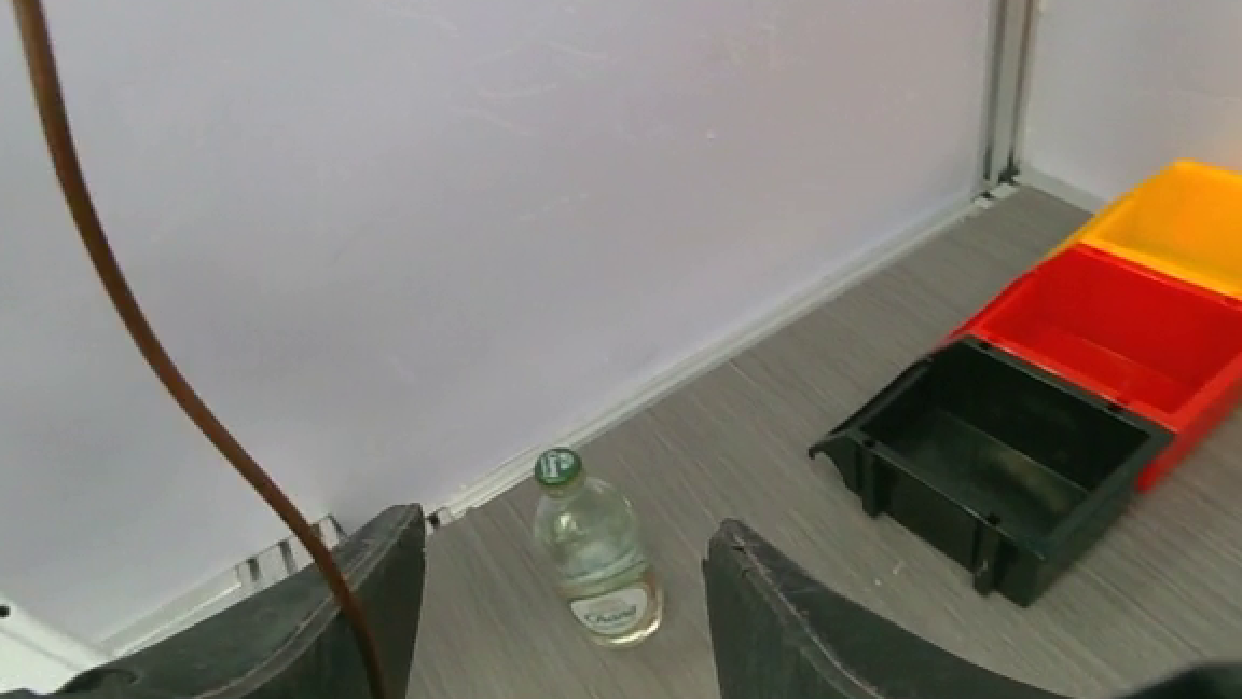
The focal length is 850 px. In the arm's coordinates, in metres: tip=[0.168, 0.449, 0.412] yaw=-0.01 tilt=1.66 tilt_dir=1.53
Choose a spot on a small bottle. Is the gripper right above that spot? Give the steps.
Small bottle: pixel (585, 521)
Where the gripper would land: below the image
Error right in the image ≈ -0.063 m
Error up in the image ≈ 0.220 m
Image right, in the arm's axes = (cos(yaw), sin(yaw)) = (cos(-0.01), sin(-0.01)) = (1.000, -0.010)
Image up, in the arm's axes = (-sin(yaw), cos(yaw)) = (0.010, 1.000)
Move = error right * image right + error up * image up = -0.063 * (1.000, -0.010) + 0.220 * (0.010, 1.000) = (-0.061, 0.221) m
Goal = tip + move = (0.168, 0.449) + (-0.061, 0.221) = (0.107, 0.670) m
Length of the move = sqrt((-0.061)^2 + 0.221^2) = 0.229 m
Lined up (within 0.02 m)? 0.229 >= 0.02, so no
